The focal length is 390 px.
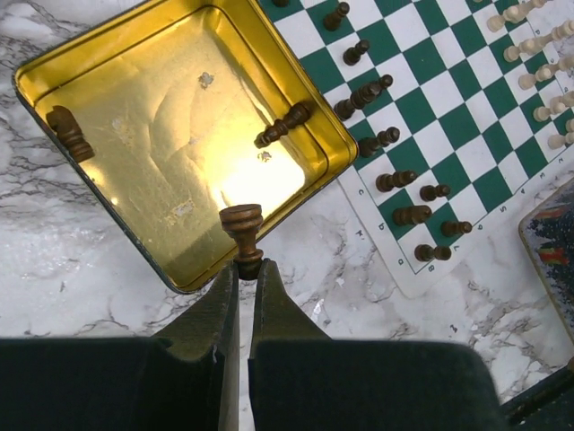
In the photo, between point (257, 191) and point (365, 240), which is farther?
point (365, 240)

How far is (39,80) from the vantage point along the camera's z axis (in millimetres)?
242

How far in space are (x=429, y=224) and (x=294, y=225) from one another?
0.139 meters

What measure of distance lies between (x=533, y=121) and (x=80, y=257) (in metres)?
0.476

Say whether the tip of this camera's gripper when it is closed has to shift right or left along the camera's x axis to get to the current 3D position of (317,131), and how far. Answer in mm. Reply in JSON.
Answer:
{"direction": "right", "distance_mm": 38}

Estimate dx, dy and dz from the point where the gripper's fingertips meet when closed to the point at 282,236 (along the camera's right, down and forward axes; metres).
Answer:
(0.009, -0.003, 0.176)

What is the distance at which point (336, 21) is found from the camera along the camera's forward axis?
0.349 metres

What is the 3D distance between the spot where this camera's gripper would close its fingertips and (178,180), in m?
0.170

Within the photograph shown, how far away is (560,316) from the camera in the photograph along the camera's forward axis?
434mm

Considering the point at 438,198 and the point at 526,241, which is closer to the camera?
the point at 438,198

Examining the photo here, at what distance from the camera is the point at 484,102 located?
419 mm

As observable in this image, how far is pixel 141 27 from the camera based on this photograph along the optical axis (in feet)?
0.898

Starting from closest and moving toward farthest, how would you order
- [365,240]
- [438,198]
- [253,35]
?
[253,35] → [365,240] → [438,198]

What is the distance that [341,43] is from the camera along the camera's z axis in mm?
360

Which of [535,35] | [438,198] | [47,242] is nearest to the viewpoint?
[47,242]

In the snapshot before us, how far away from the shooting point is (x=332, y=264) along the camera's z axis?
33.9 centimetres

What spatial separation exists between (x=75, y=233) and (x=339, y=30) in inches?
11.22

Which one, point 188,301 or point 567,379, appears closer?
point 188,301

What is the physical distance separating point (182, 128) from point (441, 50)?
28.0 cm

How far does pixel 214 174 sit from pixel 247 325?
0.233 meters

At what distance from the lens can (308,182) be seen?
0.332 meters

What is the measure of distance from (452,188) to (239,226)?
0.316m

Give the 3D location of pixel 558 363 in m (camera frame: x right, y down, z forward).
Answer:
(0.294, 0.160, 0.427)

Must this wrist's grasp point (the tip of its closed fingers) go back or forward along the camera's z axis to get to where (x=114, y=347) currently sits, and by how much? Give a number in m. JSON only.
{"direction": "back", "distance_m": 0.116}

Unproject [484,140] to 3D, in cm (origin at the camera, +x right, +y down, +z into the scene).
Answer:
(20.6, -7.8, 41.4)

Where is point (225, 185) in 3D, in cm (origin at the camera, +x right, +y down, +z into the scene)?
(-4.9, -2.4, 30.8)

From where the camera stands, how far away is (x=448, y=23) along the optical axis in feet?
1.346
